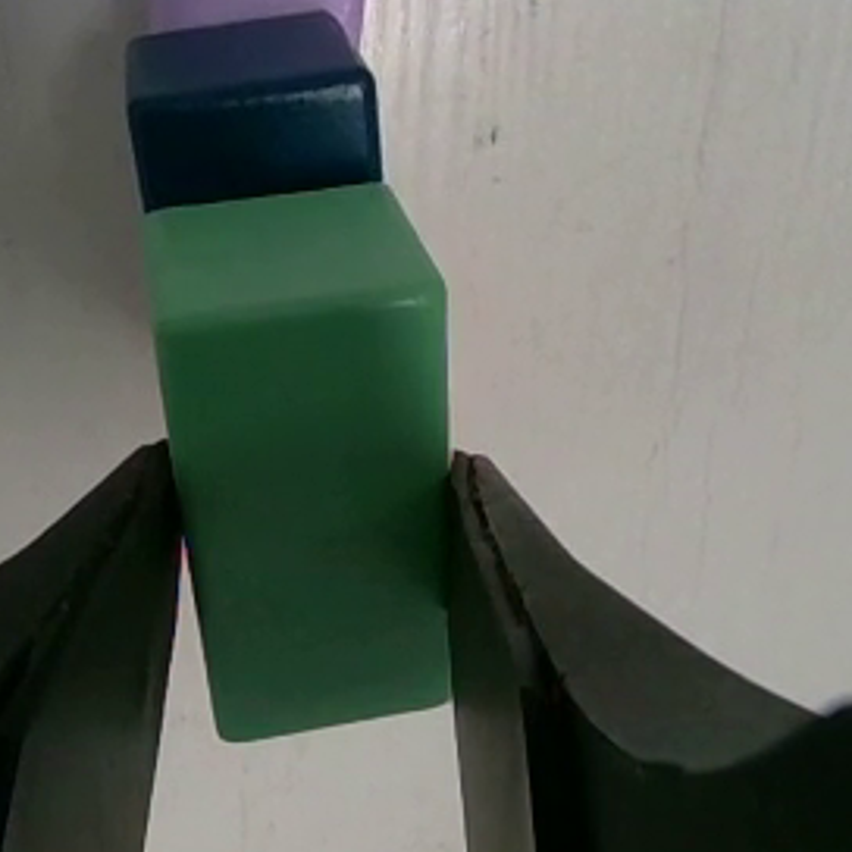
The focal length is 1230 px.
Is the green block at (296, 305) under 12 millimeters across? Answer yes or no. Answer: No.
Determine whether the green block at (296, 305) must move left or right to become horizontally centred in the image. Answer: Right.
